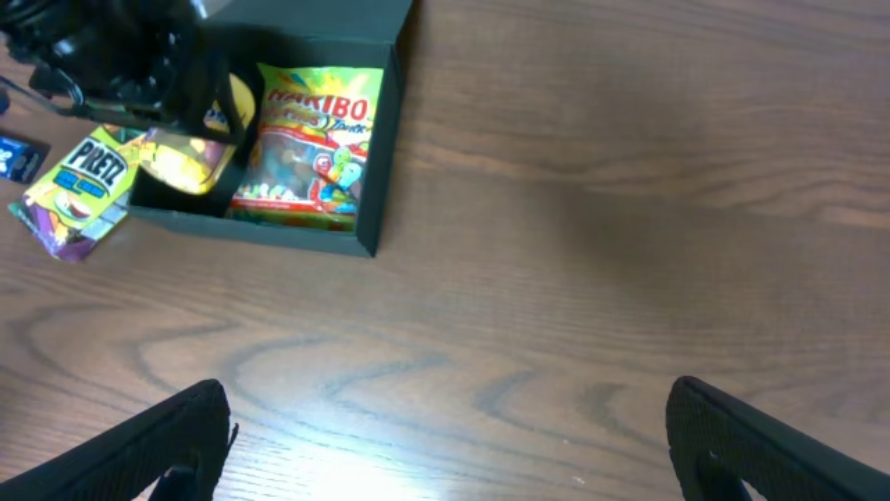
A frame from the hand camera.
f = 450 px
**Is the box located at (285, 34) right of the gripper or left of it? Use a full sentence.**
Relative to the end effector, the box located at (285, 34) falls on the left.

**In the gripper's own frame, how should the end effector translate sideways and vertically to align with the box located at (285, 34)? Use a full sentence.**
To line the gripper up with the box located at (285, 34) in its own frame, it should move 14.2cm to the left and 7.9cm up.

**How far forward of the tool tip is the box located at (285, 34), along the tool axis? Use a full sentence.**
To be level with the box located at (285, 34), the gripper must still advance 37.3cm.

